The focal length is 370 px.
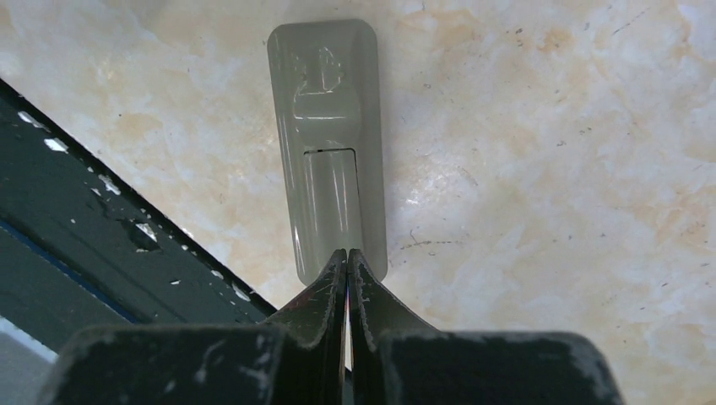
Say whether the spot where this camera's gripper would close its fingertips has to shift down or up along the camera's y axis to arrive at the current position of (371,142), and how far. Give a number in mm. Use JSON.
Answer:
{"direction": "up", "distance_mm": 50}

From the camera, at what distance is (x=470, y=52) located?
0.175 metres

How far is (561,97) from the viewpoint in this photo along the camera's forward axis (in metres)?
0.181

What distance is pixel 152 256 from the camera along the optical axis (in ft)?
0.691

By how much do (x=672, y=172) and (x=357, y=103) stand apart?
0.567 feet

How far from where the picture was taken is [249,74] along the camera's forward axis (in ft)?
0.587

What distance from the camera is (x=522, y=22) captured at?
170 mm

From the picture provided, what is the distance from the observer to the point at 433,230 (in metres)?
0.205

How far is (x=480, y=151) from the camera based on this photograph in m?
0.190

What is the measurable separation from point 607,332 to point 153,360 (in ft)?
0.881

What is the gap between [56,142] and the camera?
19.0cm

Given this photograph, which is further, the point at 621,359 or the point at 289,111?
the point at 621,359

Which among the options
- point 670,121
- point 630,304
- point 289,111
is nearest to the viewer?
point 289,111

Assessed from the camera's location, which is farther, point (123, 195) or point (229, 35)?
point (123, 195)

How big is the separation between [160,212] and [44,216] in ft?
0.213

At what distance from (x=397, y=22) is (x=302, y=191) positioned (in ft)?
0.299

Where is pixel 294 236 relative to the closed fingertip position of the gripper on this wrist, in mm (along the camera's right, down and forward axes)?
(-29, -4, 42)

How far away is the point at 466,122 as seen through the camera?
0.185 meters

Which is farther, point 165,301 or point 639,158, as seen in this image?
point 165,301

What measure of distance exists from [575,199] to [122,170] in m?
0.247

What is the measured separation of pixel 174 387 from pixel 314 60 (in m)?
0.149

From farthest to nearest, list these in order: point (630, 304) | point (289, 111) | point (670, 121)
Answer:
point (630, 304), point (670, 121), point (289, 111)

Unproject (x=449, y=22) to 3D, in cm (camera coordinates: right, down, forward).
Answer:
(4.3, -8.6, 17.0)

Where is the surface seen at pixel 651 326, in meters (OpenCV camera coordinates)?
(0.182, 0.075, 0.224)

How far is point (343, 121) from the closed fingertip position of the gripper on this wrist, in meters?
0.059

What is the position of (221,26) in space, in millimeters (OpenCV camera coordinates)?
(-65, -85, 172)

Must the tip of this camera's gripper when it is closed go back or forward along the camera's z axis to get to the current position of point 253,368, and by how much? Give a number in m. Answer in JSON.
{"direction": "back", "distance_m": 0.117}
